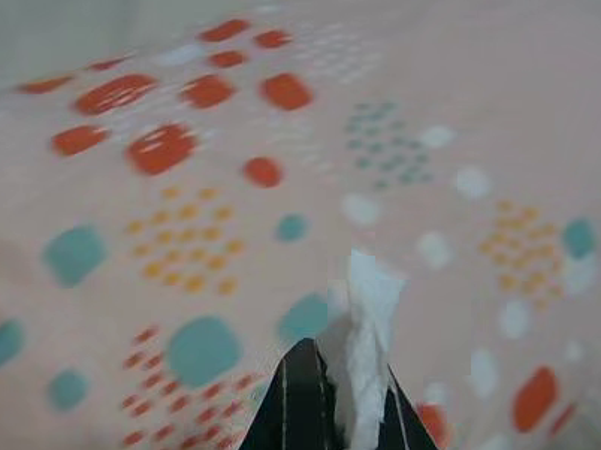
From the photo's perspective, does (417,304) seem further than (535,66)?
No

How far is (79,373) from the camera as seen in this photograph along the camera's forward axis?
23.8 centimetres

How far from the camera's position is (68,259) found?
25.9cm

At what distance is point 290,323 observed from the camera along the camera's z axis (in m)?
0.26

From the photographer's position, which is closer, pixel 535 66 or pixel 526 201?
pixel 526 201

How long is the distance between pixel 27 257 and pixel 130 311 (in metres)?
0.05

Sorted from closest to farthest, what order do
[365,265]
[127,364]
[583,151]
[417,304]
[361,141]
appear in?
[365,265], [127,364], [417,304], [361,141], [583,151]

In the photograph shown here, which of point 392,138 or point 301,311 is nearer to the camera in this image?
point 301,311

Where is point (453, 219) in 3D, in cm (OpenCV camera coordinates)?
(7.8, -0.3, 31.3)

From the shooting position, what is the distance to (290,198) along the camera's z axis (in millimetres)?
292

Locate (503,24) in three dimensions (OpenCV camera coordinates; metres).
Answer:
(0.139, -0.137, 0.428)

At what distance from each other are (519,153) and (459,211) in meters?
0.07

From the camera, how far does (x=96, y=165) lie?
28.9 centimetres

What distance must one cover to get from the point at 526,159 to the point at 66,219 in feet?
0.82

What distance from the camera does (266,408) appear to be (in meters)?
0.08

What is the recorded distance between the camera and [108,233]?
0.27 meters

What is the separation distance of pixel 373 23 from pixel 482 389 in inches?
9.38

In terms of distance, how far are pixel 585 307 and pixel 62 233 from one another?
271mm

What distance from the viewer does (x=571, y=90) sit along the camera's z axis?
0.40m

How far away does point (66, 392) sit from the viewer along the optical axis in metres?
0.23

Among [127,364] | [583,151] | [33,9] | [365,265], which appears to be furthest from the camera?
[33,9]

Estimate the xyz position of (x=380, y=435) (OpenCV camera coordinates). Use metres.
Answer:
(0.010, 0.027, 0.077)

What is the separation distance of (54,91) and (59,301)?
0.462ft
